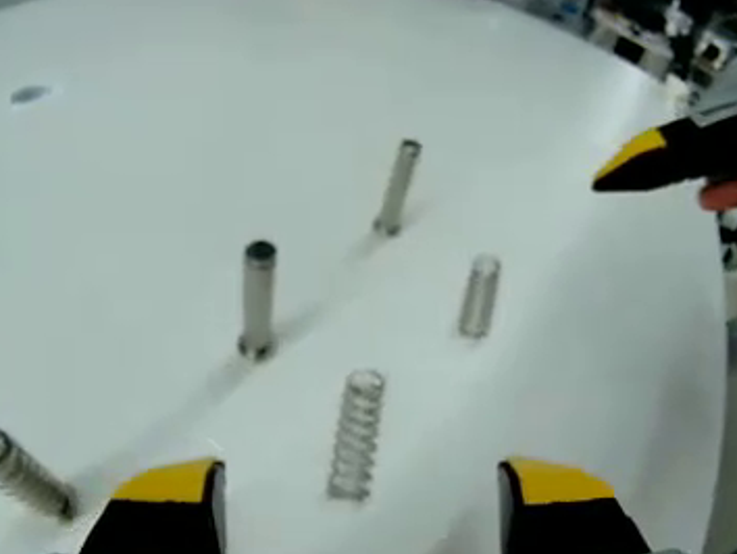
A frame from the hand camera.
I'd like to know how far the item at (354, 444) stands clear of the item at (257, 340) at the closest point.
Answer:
3.4 centimetres
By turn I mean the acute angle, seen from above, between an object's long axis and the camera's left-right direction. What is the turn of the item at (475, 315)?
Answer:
72°
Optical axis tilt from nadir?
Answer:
45°
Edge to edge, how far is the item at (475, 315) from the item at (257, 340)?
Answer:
9.1 centimetres
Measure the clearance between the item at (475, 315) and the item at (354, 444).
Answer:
5.2 centimetres
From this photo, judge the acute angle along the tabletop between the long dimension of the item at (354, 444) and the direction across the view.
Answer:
83°
